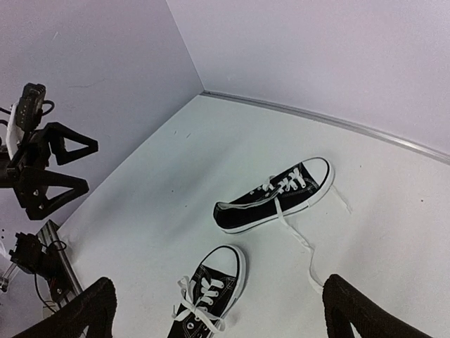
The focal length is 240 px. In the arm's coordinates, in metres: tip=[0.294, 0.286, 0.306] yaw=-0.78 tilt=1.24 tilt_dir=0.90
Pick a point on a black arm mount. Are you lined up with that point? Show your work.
Black arm mount: at (24, 174)
Where the gripper would land if lowered vertically: (283, 335)
Gap right in the image ≈ -0.219 m
Gap up in the image ≈ 0.111 m
Image right, in the arm's axes = (cos(yaw), sin(yaw)) = (cos(-0.78), sin(-0.78)) = (0.711, -0.703)
Image up, in the arm's axes = (-sin(yaw), cos(yaw)) = (0.703, 0.711)
Move = gap right × image right + gap up × image up = -0.219 × (0.711, -0.703) + 0.111 × (0.703, 0.711) = (-0.078, 0.233) m
New position = tip + move = (0.294, 0.286) + (-0.078, 0.233) = (0.216, 0.519) m
Distance to move = √((-0.078)² + 0.233²) = 0.246 m
Lined up (within 0.02 m)? 0.246 ≥ 0.02, so no
